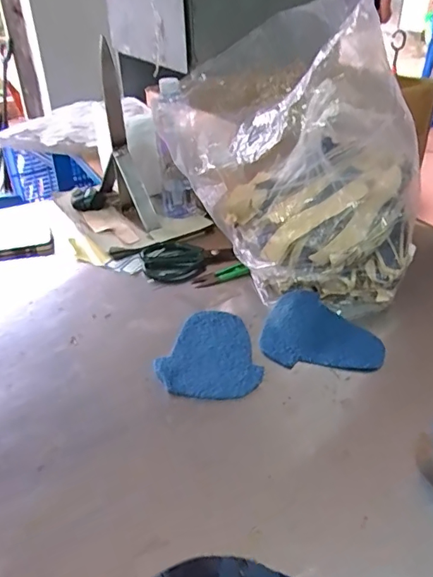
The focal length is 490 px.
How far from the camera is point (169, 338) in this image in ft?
2.108

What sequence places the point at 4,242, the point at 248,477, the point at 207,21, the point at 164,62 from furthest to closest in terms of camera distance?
the point at 164,62, the point at 207,21, the point at 4,242, the point at 248,477

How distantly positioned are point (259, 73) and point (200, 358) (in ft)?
1.411

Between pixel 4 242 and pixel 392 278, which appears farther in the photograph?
pixel 4 242

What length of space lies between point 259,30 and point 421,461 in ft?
1.948

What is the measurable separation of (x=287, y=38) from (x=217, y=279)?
1.164 feet

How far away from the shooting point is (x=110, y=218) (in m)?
0.928

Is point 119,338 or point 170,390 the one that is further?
point 119,338

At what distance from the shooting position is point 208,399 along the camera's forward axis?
0.554 m

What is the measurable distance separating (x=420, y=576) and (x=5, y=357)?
1.695 feet

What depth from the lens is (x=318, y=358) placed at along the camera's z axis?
0.611m

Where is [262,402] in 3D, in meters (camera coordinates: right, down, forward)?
(0.052, 0.130, 0.549)

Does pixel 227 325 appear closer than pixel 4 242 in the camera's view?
Yes

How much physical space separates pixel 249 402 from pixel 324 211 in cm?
28.8

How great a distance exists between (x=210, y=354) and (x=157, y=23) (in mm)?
936

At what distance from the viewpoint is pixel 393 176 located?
2.252 feet

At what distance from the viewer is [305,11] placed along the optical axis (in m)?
0.647

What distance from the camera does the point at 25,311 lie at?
723 mm

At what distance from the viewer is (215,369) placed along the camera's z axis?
0.592 meters

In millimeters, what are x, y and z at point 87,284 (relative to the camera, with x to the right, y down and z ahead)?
(-202, -5, 774)

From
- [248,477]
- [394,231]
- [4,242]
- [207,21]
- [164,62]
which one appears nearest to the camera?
[248,477]

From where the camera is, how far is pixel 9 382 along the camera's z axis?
0.588 meters

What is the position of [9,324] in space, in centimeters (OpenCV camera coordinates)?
(-29.2, 5.2, 69.8)
